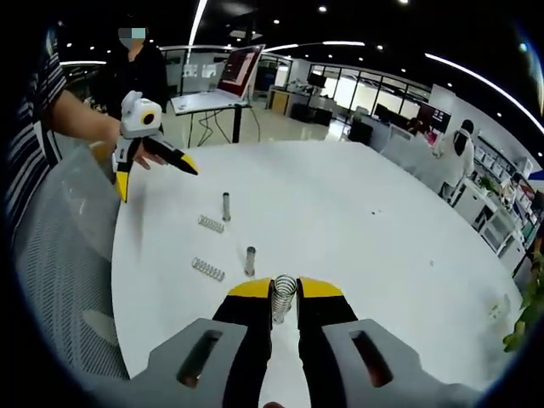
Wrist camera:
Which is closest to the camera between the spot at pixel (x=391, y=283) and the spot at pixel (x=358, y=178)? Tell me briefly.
Should be the spot at pixel (x=391, y=283).
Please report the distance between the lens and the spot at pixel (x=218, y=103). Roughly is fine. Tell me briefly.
Maybe 567 millimetres.
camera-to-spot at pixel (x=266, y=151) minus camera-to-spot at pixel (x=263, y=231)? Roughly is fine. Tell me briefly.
307 millimetres more distance.
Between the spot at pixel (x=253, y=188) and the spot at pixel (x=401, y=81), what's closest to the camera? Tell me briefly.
Closer: the spot at pixel (x=253, y=188)
